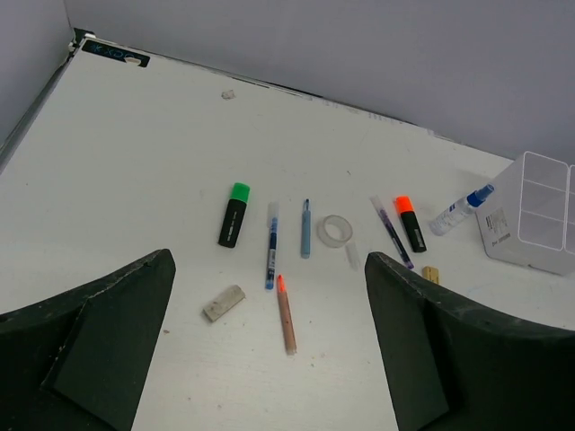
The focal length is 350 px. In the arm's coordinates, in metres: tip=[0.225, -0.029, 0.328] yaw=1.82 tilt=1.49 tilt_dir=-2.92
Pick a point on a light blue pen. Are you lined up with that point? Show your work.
Light blue pen: pixel (274, 206)
Spot straight below the gripper: (189, 381)
Offset right in the image ≈ 0.092 m
Offset up in the image ≈ 0.259 m
Image right, in the arm's axes = (cos(yaw), sin(yaw)) = (cos(1.82), sin(1.82)) = (-0.247, 0.969)
Image up, in the arm's axes = (-sin(yaw), cos(yaw)) = (-0.969, -0.247)
Move = offset right × image right + offset up × image up = 0.092 × (-0.247, 0.969) + 0.259 × (-0.969, -0.247) = (-0.274, 0.025) m
New position = tip + move = (0.225, -0.029) + (-0.274, 0.025) = (-0.049, -0.004) m
Distance to move = √((-0.274)² + 0.025²) = 0.275 m
Lined up (within 0.02 m)? 0.275 ≥ 0.02, so no
